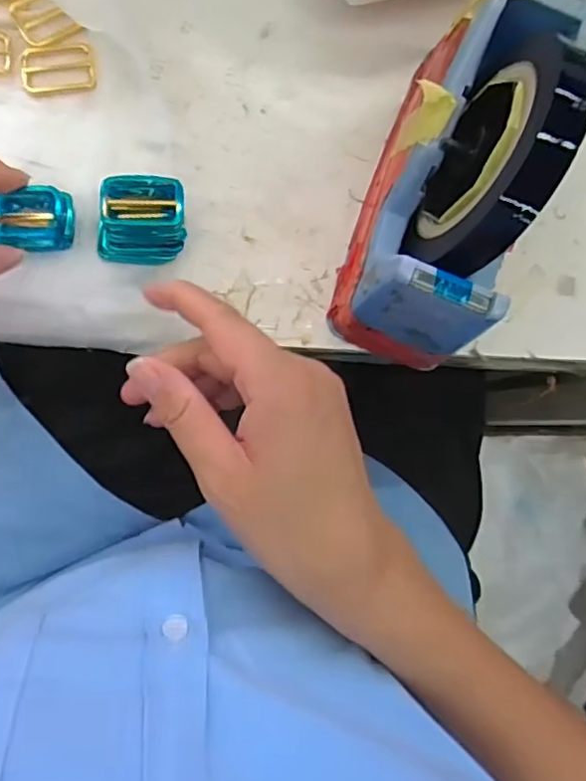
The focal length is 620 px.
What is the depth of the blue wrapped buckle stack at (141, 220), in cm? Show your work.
Edges: (141, 175), (141, 265)
Physical span ≈ 5.1 cm
Span in pixels = 265 - 175 = 90 px
Depth = focal length × physical span / span in pixels = 620 × 5.1 / 90 = 35.1 cm
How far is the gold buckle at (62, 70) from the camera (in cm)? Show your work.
Edges: (20, 70), (96, 70)
Physical span ≈ 4.7 cm
Span in pixels = 96 - 20 = 76 px
Depth = focal length × physical span / span in pixels = 620 × 4.7 / 76 = 38.3 cm
